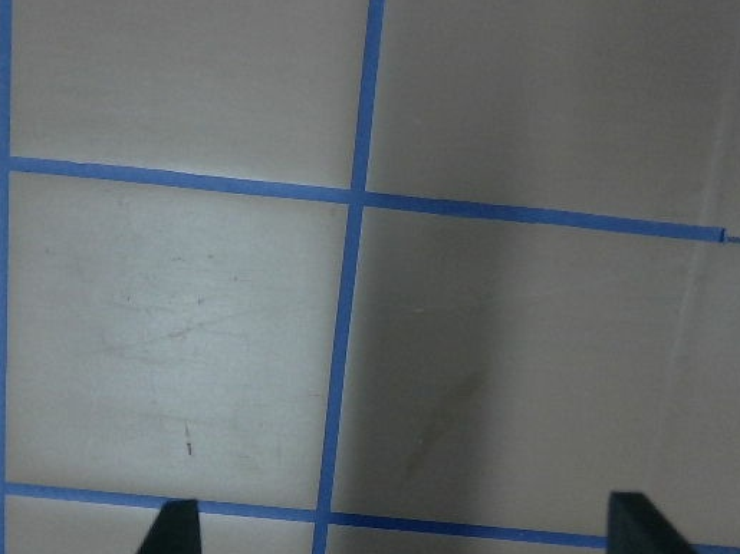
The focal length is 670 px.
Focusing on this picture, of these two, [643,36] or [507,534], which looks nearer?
[643,36]

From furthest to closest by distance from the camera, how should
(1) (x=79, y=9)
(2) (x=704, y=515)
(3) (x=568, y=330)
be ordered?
(2) (x=704, y=515)
(3) (x=568, y=330)
(1) (x=79, y=9)

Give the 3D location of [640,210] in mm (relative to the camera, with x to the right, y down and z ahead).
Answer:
(184, -46, 460)

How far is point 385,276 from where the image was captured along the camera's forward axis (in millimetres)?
462

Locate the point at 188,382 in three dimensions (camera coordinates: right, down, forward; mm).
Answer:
(-129, 75, 472)

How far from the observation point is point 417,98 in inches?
17.30

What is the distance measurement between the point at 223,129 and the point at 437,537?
1.099 ft

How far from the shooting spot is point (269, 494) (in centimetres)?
49.2

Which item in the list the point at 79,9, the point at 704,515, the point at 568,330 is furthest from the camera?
the point at 704,515

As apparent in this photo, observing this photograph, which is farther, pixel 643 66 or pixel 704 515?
pixel 704 515

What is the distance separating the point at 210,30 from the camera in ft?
1.398

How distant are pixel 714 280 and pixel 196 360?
36.8cm

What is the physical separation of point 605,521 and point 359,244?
0.918ft

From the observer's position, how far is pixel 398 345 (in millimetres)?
472

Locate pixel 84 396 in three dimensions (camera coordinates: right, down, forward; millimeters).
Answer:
(-205, 86, 472)

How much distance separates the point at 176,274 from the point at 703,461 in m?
0.406

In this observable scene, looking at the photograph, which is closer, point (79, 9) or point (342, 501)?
point (79, 9)

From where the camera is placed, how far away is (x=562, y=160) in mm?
452

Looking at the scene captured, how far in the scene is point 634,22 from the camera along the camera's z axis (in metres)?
0.436

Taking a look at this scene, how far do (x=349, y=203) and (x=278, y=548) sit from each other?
10.47 inches

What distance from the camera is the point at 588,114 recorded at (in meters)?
0.446

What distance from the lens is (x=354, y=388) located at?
47.8 centimetres

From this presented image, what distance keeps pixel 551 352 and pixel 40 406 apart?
0.367 metres
